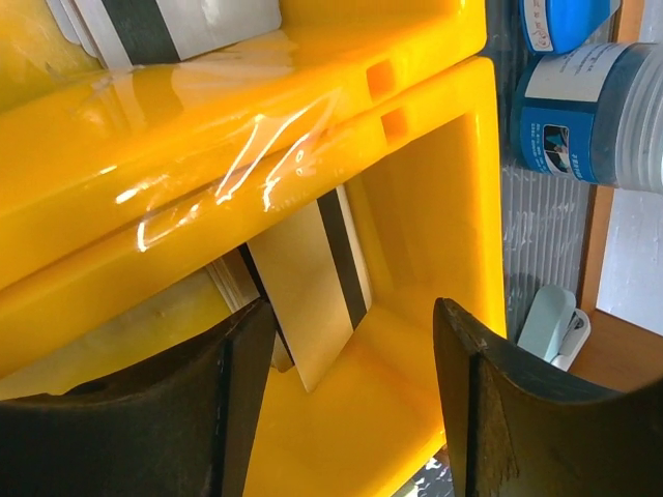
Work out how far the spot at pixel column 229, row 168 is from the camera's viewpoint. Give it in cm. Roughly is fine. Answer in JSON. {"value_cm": 8}
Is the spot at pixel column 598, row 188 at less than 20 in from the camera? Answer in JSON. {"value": true}
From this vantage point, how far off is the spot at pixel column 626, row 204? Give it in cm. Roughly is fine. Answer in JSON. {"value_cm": 36}
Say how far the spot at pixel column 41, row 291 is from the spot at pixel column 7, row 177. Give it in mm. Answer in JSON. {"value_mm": 19}
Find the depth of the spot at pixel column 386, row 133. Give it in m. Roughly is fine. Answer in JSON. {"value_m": 0.10}
